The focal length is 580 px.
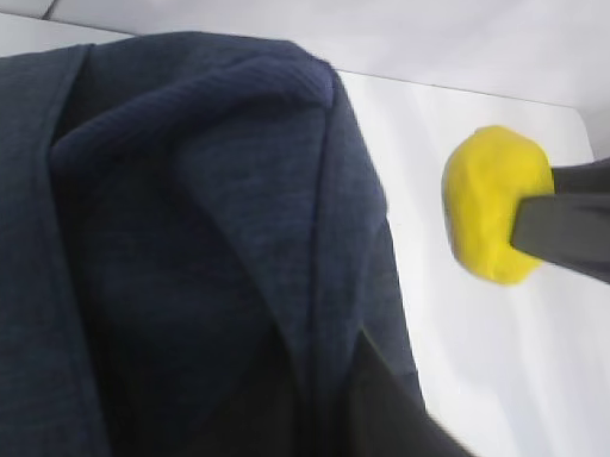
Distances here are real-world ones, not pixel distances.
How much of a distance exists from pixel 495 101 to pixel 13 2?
1.873 feet

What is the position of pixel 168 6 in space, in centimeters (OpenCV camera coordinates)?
(-9.7, -15.8, 41.3)

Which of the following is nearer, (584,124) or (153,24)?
(153,24)

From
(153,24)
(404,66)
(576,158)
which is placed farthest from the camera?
(576,158)

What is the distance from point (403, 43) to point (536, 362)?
0.39m

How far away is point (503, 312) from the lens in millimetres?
658

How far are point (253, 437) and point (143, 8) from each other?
39.5 cm

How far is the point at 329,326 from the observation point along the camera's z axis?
0.307ft

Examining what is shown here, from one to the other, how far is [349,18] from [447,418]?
376 mm

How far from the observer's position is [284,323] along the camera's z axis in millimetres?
95

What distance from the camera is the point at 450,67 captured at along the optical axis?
622 mm

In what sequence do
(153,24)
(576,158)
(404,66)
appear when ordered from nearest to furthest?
(153,24), (404,66), (576,158)

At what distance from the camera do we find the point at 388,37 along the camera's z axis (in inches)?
20.68

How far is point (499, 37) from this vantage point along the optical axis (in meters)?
0.57

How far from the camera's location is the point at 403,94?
2.082ft

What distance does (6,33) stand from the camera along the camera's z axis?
1.264 ft

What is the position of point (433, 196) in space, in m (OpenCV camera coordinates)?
(0.138, -0.034, 0.628)

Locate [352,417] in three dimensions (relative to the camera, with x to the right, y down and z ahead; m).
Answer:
(0.006, 0.026, 0.082)

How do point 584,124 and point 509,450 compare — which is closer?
point 509,450

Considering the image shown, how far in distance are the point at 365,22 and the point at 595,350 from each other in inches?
21.09

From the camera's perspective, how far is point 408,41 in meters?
0.54

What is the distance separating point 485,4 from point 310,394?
0.48 metres

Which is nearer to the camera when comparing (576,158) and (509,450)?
(509,450)
